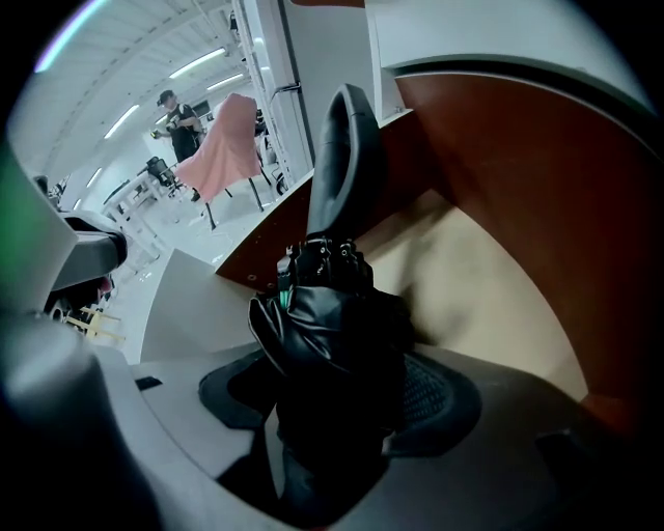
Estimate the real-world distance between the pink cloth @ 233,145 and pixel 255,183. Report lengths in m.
0.825 m
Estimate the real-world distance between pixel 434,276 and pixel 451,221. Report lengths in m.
0.065 m
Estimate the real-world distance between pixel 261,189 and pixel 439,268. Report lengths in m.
1.788 m
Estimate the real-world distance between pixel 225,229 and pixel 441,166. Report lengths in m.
1.483 m
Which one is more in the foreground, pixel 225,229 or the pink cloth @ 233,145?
the pink cloth @ 233,145
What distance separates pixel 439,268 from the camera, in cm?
13.4 cm
